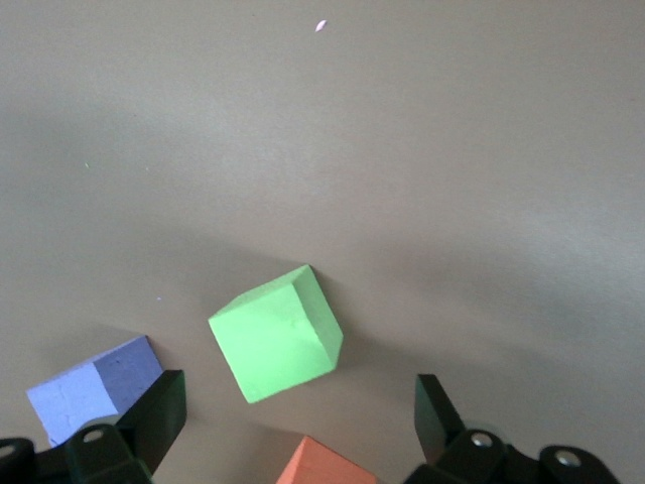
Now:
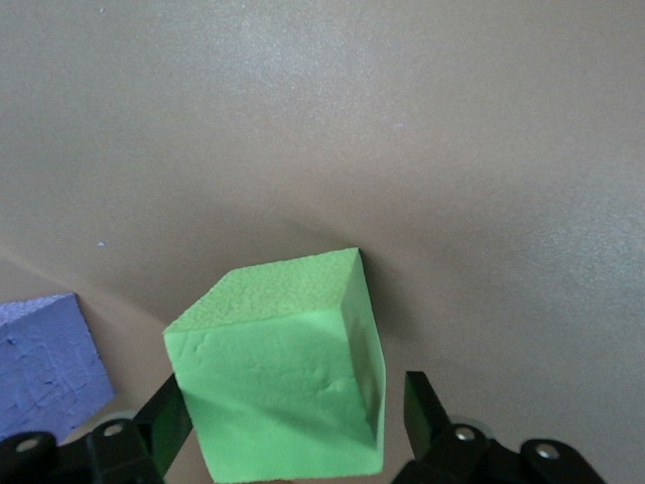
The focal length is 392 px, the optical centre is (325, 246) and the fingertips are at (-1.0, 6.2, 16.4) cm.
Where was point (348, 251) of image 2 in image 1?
[302, 267]
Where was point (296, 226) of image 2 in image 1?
[273, 260]
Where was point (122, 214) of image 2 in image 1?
[169, 277]
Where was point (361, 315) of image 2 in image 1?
[309, 290]
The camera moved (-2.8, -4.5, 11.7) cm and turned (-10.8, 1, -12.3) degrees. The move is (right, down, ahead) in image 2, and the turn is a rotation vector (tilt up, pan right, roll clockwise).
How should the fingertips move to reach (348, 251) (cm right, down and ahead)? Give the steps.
Match in image 1: (302, 267)
Lens distortion: small
Corrected for the turn = (302, 267) rotated by (10.8, -1, 12.3) degrees = (299, 187)
Parallax in y = 187 − 251 = -64 px
Pixels from centre = 187 − 246 = -59 px
Depth = (focal length × move down − pixels from centre × move ahead) ÷ parallax = (392 × (-4.5) − (-59) × 11.7) ÷ (-64) = (-1764 − (-690.3)) ÷ (-64) = -1073.7 ÷ (-64) = 16.8 cm
Right of the camera = (x − centre x) × depth ÷ focal length = (348 − 325) × 16.8 ÷ 392 = 1.0 cm
Down from the camera = (y − centre y) × depth ÷ focal length = (251 − 246) × 16.8 ÷ 392 = 0.2 cm
Offset = (right, down, depth) − fingertips = (1.0, 0.2, 16.8) − (-1.0, 6.2, 16.4) = (2.0, -6.0, 0.4) cm
Is that point where the fingertips would close? no
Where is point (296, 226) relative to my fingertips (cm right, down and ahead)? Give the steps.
Match in image 1: (273, 260)
Lens distortion: small
Corrected for the turn = (273, 260) rotated by (10.8, -1, 12.3) degrees = (271, 174)
Parallax in y = 174 − 226 = -52 px
Pixels from centre = 174 − 246 = -72 px
Depth = (focal length × move down − pixels from centre × move ahead) ÷ parallax = (392 × (-4.5) − (-72) × 11.7) ÷ (-52) = (-1764 − (-842.4)) ÷ (-52) = -921.6 ÷ (-52) = 17.7 cm
Right of the camera = (x − centre x) × depth ÷ focal length = (296 − 325) × 17.7 ÷ 392 = -1.3 cm
Down from the camera = (y − centre y) × depth ÷ focal length = (226 − 246) × 17.7 ÷ 392 = -0.9 cm
Offset = (right, down, depth) − fingertips = (-1.3, -0.9, 17.7) − (-1.0, 6.2, 16.4) = (-0.3, -7.1, 1.3) cm
Is that point where the fingertips would close? no
